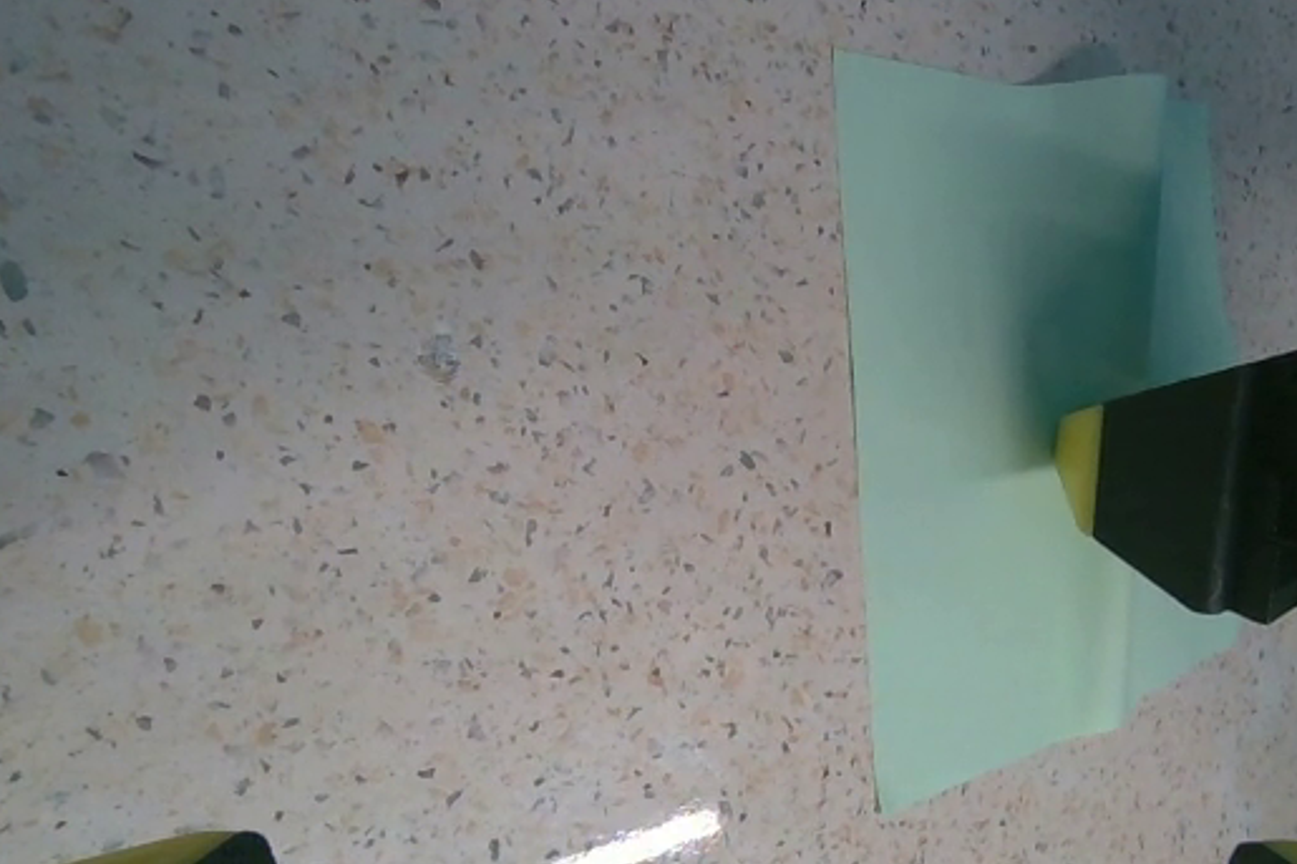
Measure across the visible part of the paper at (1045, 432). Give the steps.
Actual size ≈ 19.1 cm
Endpoints: (1025, 86), (1063, 739)
Size in the image = √((1063 - 1025)² + (739 - 86)²) = 654 px
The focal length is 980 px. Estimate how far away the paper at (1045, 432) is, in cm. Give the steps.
Distance = focal length · actual size / size in the image = 980 · 19.1 / 654 = 28.6 cm
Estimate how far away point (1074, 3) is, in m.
0.28
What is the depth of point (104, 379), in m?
0.15
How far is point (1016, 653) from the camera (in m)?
0.28
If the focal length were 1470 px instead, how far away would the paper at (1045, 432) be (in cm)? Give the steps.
Distance = focal length · actual size / size in the image = 1470 · 19.1 / 654 = 42.9 cm
